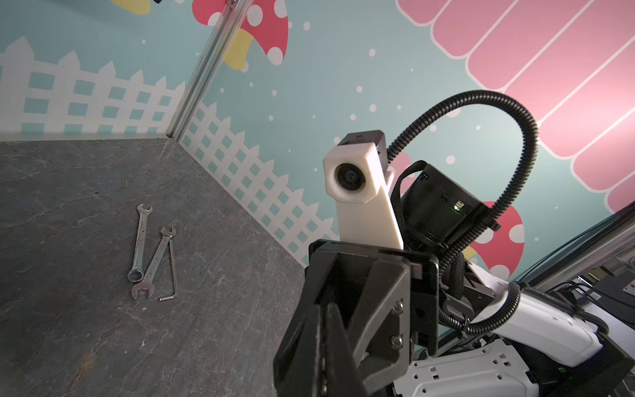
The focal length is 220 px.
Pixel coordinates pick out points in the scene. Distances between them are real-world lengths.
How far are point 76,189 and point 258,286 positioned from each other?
377 mm

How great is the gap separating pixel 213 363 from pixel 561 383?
1.608ft

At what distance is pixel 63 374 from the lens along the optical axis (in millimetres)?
252

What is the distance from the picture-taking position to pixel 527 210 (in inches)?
20.93

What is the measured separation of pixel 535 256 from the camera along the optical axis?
549 mm

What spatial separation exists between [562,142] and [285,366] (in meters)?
0.691

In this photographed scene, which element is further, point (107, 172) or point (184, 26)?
point (184, 26)

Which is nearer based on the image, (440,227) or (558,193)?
(440,227)

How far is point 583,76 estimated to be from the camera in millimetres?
454

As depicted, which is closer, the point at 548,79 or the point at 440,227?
the point at 440,227

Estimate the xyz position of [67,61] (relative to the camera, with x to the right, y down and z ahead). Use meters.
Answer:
(-0.468, -0.224, 0.407)

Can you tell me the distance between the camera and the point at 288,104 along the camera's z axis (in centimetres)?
61.9

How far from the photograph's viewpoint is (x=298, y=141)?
634mm

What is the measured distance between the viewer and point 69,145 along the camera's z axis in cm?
44.2

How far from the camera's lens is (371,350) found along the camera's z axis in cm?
13.7

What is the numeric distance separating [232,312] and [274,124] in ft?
1.496

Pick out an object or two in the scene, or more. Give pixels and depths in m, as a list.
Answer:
- hex key (173, 271): 0.404 m

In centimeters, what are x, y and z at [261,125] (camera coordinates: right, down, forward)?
(-17.6, -18.3, 65.3)
